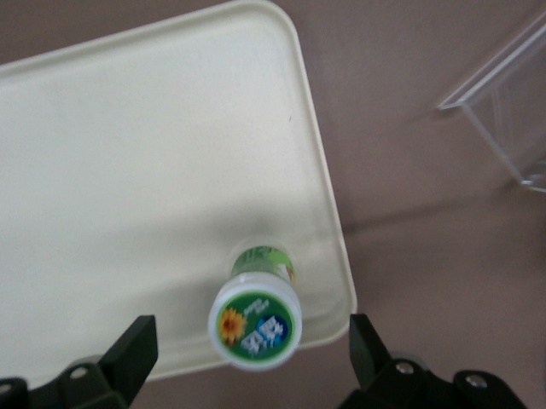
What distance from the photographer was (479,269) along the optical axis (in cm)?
27.6

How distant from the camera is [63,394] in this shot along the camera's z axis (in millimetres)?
88

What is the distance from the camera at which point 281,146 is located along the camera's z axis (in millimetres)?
261

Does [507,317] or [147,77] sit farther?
[507,317]

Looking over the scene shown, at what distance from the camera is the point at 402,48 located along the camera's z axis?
25.2 cm

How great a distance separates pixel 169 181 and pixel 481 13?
0.274 m

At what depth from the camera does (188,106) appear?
0.258m

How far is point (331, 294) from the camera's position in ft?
0.913

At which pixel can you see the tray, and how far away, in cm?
(128, 152), 26.3 cm

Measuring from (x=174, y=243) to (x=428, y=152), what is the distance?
0.221m

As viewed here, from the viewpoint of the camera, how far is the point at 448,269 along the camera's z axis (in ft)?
0.907

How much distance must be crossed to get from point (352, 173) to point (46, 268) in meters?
0.271

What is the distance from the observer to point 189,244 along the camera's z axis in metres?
0.274

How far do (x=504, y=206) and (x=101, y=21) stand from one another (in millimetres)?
353

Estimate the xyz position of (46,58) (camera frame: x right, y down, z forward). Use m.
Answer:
(-0.179, -0.114, 0.253)

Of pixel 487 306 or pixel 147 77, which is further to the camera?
pixel 487 306

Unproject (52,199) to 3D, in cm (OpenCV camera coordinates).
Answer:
(-18.6, -0.4, 27.0)
